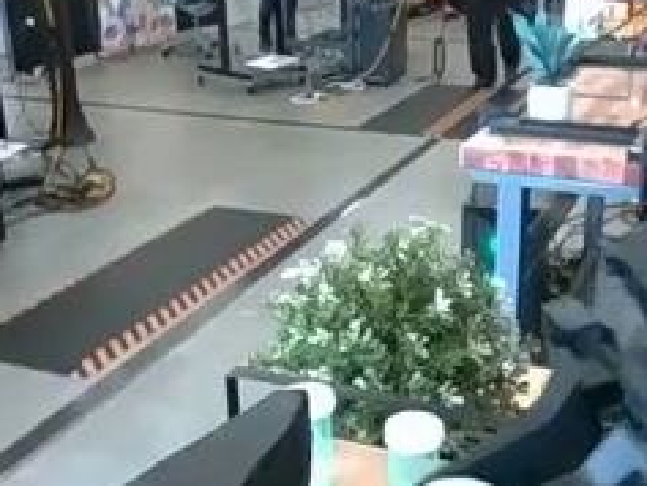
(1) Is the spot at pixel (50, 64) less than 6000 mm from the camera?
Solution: yes
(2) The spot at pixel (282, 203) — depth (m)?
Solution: 4.057 m
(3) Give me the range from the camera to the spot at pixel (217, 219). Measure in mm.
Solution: 3869 mm
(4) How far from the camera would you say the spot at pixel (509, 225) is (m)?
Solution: 1.721 m
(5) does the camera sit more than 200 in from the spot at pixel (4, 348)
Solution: no
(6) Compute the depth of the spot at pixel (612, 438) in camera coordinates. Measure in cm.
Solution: 29.7 cm
